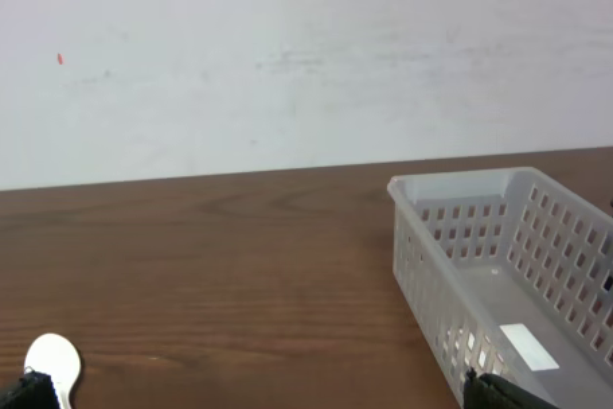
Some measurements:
Suppose the image is cut down the middle and the two halves trade places. Would the part of the white basket at (x=514, y=257) then sit in the left-hand half?
Yes.
Would the right arm have the shorter reach to the white spoon at (x=51, y=357), if arms stood at the photo's left and right edges?
No.
